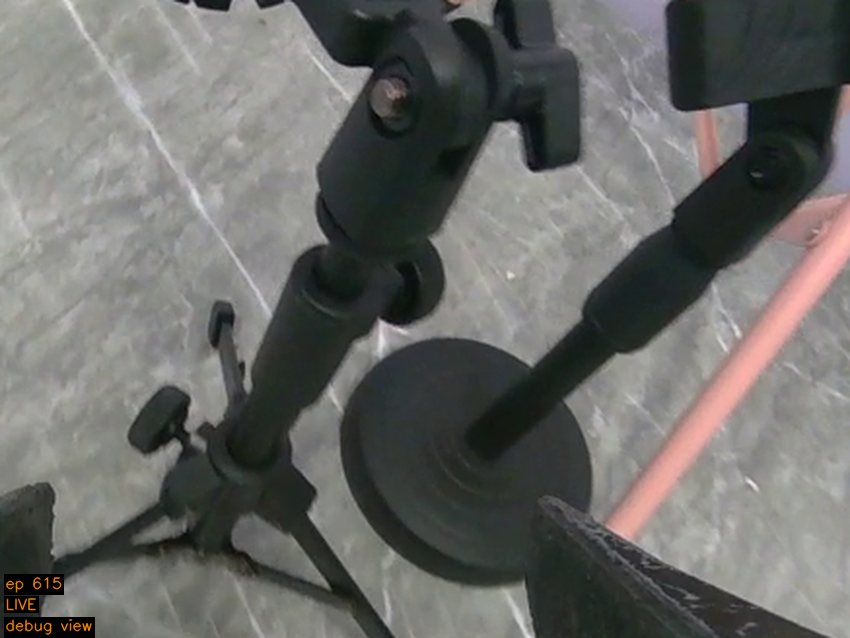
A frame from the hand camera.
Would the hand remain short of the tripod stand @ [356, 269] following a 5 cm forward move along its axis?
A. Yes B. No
B
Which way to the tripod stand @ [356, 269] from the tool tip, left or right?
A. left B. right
B
